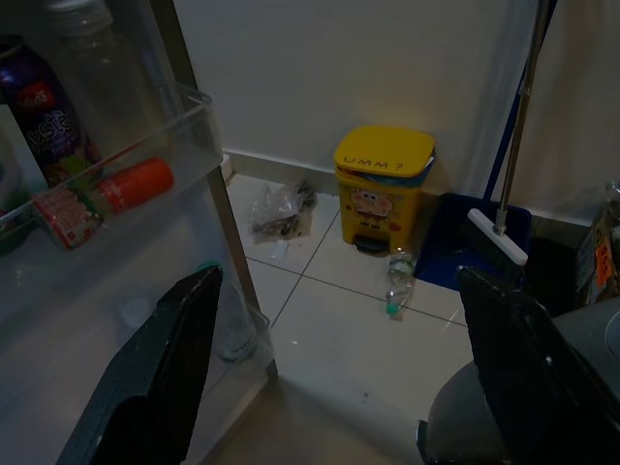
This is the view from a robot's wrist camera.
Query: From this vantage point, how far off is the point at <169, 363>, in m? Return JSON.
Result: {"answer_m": 0.070}
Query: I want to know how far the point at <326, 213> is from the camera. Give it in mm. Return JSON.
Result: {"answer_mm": 1236}
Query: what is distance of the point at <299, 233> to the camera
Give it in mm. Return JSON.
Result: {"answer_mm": 1182}
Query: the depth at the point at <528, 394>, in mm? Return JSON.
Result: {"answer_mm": 73}
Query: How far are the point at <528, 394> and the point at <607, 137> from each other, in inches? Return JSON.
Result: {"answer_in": 40.5}
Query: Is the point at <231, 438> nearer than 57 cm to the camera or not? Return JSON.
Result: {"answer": false}
